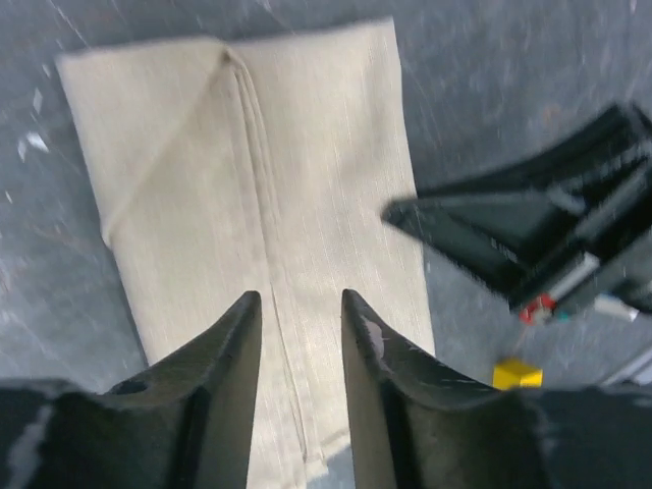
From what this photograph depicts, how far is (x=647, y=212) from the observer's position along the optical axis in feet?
0.65

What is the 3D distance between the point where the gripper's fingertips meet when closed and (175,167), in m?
0.10

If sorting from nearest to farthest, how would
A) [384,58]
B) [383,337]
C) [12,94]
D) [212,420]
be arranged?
1. [212,420]
2. [383,337]
3. [12,94]
4. [384,58]

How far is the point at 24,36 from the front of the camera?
17.4 cm

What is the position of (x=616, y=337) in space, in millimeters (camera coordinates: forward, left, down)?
(437, -282, 91)

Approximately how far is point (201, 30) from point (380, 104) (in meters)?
0.10

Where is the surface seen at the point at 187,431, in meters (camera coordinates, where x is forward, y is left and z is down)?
(0.049, 0.016, 0.021)

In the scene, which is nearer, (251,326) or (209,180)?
(251,326)

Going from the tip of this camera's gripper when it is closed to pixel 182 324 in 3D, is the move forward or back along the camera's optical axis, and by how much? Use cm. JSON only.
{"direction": "forward", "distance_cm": 7.1}

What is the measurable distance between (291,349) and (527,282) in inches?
5.19

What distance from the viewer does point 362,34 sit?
245 mm

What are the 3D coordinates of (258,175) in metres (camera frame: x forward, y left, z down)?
(0.225, 0.035, -0.035)

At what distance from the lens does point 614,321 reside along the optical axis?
1.414 feet

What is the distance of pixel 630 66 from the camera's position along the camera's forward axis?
0.37m

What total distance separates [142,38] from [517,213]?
0.20m

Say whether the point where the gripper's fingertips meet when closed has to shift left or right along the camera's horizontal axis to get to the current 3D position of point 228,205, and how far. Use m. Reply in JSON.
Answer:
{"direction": "left", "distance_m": 0.040}

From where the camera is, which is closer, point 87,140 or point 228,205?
point 87,140

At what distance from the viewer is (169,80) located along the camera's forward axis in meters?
0.19

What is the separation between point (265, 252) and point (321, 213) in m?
0.04

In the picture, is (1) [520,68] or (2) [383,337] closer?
(2) [383,337]

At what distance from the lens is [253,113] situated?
8.56 inches

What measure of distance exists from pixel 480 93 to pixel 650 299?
16.2 centimetres

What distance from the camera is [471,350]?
0.34 metres

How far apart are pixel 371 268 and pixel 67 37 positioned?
196 mm

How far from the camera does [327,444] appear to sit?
0.28m

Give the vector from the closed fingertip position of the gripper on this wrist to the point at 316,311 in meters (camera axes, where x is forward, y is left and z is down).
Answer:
(0.111, -0.003, 0.020)

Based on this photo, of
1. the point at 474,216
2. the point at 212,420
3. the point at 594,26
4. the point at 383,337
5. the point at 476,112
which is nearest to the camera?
the point at 212,420
